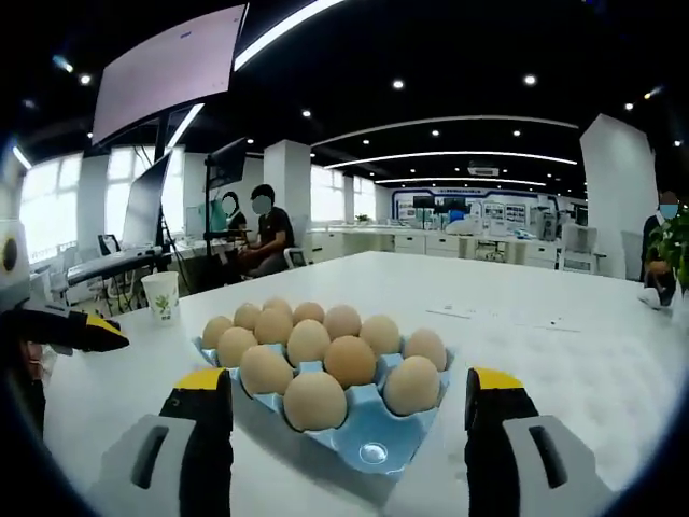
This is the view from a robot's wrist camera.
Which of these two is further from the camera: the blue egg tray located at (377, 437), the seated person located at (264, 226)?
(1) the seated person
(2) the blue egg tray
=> (1)
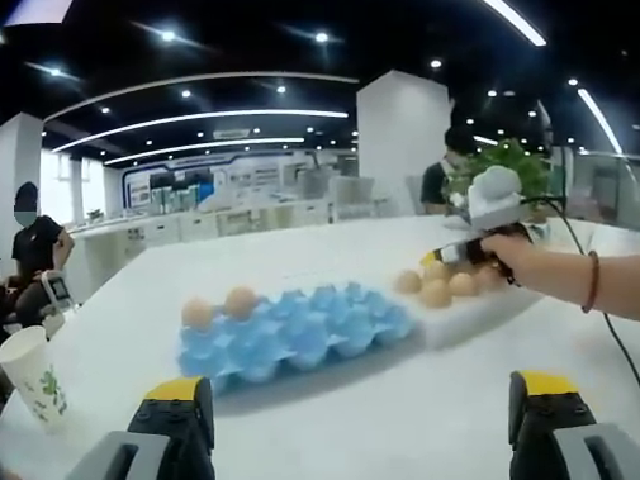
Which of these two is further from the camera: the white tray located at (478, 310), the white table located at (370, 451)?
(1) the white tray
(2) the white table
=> (1)
